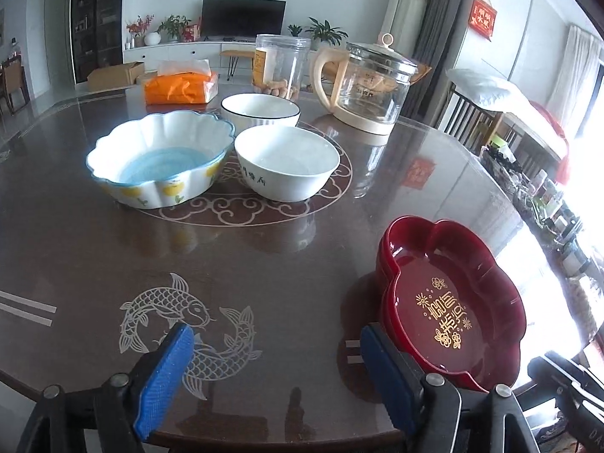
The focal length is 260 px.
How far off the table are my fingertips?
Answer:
6.4 cm
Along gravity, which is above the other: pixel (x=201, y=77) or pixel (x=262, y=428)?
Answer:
Pixel (x=201, y=77)
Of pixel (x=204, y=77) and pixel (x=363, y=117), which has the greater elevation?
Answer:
Pixel (x=204, y=77)
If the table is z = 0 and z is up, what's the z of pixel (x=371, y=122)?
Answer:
2.3 cm
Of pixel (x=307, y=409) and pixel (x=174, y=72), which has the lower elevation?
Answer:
Pixel (x=307, y=409)
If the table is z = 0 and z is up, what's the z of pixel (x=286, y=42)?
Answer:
14.0 cm
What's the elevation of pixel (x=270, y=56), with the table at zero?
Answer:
10.7 cm
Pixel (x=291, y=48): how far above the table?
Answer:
13.1 cm
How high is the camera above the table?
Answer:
18.7 cm
